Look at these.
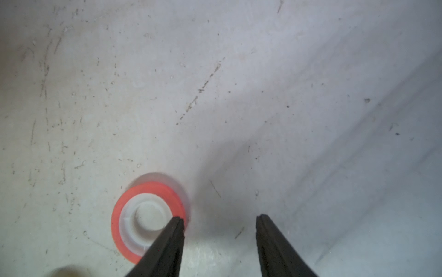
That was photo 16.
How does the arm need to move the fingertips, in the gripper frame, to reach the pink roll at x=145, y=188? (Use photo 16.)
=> Left: 52 mm, up: 8 mm, forward: 19 mm
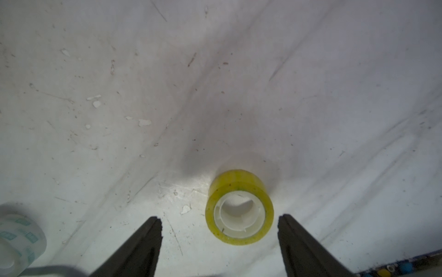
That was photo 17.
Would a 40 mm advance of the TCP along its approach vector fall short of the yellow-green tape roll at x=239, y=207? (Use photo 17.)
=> No
